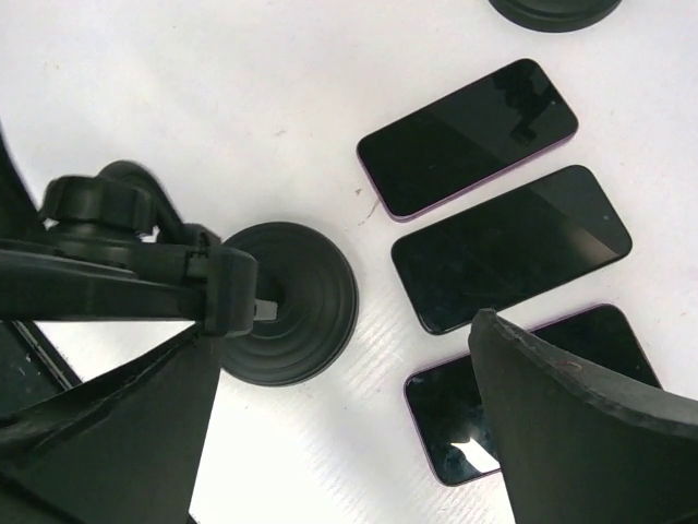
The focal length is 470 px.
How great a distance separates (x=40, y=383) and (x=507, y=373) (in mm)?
344

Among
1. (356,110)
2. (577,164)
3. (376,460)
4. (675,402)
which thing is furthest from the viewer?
(356,110)

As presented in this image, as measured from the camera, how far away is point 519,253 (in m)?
0.309

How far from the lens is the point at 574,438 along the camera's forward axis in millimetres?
80

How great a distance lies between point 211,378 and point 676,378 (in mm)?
286

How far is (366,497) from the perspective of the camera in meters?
0.288

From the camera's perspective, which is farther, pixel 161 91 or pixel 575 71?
pixel 161 91

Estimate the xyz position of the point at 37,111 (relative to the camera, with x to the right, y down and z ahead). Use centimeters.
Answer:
(-26.0, -12.5, 39.1)

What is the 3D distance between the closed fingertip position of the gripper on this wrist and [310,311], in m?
0.165

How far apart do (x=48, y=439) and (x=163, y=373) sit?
0.125 ft

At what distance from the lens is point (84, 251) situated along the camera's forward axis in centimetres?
11.4

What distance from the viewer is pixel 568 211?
313 millimetres

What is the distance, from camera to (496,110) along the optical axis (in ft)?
1.103

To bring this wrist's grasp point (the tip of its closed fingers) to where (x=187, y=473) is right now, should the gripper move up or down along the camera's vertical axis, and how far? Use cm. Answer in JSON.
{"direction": "down", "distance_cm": 3.3}

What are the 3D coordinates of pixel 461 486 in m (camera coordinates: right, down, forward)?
(0.068, 0.136, 0.283)

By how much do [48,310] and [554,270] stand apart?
0.286m

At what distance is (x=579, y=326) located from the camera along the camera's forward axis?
0.292m

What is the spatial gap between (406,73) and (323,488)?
299mm

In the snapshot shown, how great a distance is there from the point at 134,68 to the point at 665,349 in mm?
445

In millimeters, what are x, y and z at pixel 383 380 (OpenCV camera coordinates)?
(22, 77, 304)

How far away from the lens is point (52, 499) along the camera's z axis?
64 millimetres

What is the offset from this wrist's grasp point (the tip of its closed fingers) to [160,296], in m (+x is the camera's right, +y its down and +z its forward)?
(-0.043, -0.011, -0.040)

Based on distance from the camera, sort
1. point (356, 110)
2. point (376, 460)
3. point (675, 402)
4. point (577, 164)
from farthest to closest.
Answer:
1. point (356, 110)
2. point (577, 164)
3. point (376, 460)
4. point (675, 402)

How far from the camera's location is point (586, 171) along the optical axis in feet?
1.045

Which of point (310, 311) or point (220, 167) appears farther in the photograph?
point (220, 167)

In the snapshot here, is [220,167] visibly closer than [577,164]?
No

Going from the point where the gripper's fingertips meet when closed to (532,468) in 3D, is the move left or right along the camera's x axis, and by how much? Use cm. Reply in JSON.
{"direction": "right", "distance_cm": 4.0}
